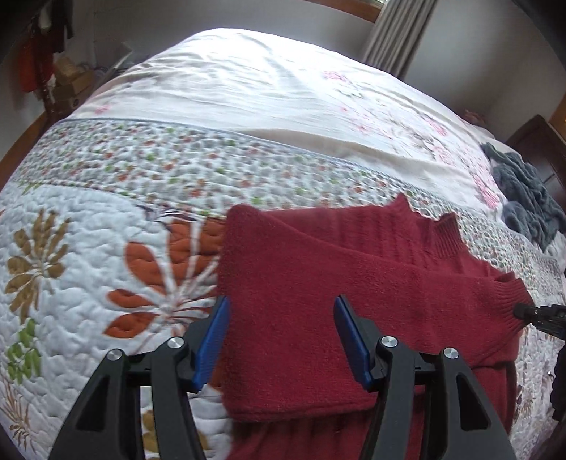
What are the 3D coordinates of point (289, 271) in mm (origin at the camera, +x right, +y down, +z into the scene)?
(6, 34, 180)

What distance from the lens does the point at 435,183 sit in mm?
377

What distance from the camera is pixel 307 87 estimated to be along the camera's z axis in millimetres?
466

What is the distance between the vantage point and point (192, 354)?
0.067 metres

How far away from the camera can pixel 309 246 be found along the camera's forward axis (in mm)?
201

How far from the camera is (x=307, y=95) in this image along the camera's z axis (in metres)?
0.441

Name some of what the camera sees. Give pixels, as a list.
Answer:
- quilted bed (83, 249)

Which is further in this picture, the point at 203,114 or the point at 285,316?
the point at 203,114

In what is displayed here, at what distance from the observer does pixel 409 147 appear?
17.10 inches

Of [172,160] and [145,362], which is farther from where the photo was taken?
[172,160]

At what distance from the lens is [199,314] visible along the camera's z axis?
0.521 feet

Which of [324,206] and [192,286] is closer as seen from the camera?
[192,286]

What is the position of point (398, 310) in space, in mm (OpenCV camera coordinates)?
(115, 79, 190)

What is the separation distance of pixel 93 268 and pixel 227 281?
0.421 ft

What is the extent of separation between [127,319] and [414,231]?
339 millimetres

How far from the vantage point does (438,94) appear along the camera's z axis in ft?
3.669

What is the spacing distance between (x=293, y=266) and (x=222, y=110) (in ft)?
1.019

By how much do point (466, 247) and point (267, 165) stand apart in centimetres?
34.1
